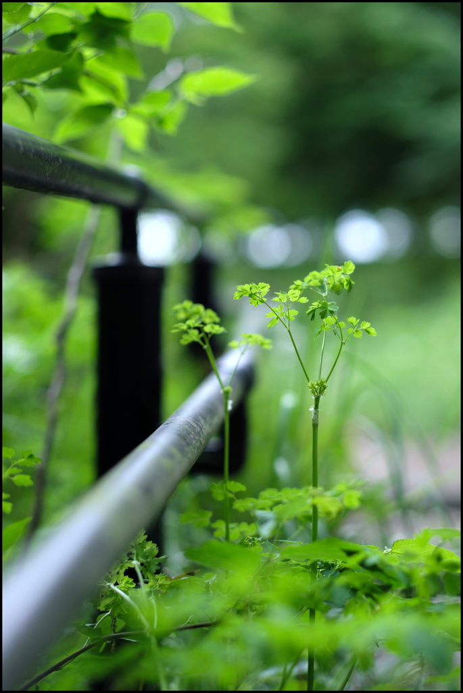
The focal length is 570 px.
Estimate the black fence post at (128, 350)'s real width, not how big it looks in the image. Tell me briefly.
I'd say 3.2 inches.
Estimate the thin twig at (61, 342)'s real width, not how big it looks in the image. Tell me briefly.
I'd say 0.5 inches.
Estimate the green sprout at (203, 333)'s real width, not how big it looks in the image. Tell me briefly.
I'd say 2.3 inches.
From end to end, how long is the green sprout at (203, 333)? Tell me briefly.
8.9 inches.
What's the physical length of the green leaf at (321, 550)? Tell me briefly.
Approximately 2.2 inches.
In this image, which is closer: the young plant stem at (225, 440) or the green leaf at (321, 550)? Tell me briefly.
the green leaf
